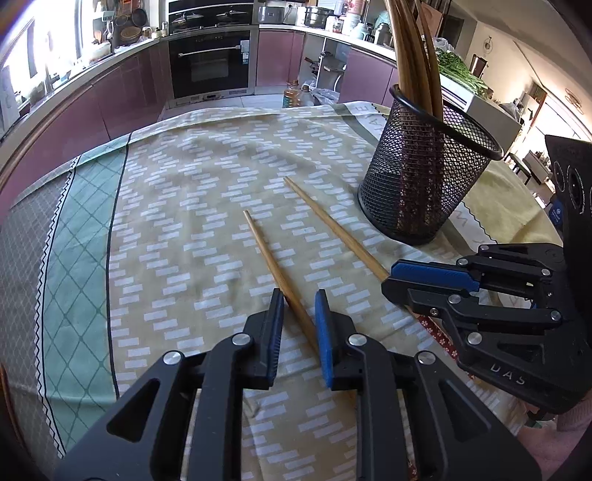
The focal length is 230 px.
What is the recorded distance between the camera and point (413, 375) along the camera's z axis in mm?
62

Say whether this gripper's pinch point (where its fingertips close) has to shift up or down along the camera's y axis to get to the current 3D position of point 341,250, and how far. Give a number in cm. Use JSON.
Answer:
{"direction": "up", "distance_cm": 2.8}

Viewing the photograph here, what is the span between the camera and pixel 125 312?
0.106 metres

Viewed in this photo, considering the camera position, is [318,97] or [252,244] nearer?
[252,244]

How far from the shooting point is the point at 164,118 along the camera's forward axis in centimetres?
158.9

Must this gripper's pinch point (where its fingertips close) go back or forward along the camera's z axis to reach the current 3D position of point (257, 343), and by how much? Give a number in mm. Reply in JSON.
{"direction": "back", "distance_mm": 51}

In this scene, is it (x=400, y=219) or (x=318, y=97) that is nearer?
(x=400, y=219)

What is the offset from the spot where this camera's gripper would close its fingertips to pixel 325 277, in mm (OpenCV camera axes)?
(17, -12, 9)

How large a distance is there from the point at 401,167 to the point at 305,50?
6.750 ft

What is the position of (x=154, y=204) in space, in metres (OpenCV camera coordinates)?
(-0.114, -0.028, 0.154)

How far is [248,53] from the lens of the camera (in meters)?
1.544

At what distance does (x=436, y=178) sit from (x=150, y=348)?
19.6 cm

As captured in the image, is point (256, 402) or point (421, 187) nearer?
point (256, 402)

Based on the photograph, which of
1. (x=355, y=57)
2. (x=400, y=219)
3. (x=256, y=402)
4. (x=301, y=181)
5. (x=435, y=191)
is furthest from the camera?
(x=355, y=57)

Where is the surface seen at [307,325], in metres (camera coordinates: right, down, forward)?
(0.005, 0.047, 0.120)

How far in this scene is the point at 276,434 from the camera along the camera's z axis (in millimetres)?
84

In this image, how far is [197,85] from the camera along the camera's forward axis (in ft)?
5.409

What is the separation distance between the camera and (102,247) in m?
0.126

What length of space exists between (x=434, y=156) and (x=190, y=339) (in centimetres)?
17.2

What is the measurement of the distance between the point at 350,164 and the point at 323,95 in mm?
1518

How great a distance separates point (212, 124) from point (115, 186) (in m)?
0.124

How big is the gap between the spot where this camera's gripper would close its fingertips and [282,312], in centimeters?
2.6

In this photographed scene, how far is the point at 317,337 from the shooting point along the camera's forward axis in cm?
11.5

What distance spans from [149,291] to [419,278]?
0.164 meters

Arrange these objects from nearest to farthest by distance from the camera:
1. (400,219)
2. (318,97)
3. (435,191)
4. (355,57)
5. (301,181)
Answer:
(435,191), (400,219), (301,181), (355,57), (318,97)

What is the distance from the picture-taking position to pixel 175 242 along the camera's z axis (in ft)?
0.456

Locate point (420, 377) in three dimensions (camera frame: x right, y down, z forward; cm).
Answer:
(4.0, 4.5, 5.6)
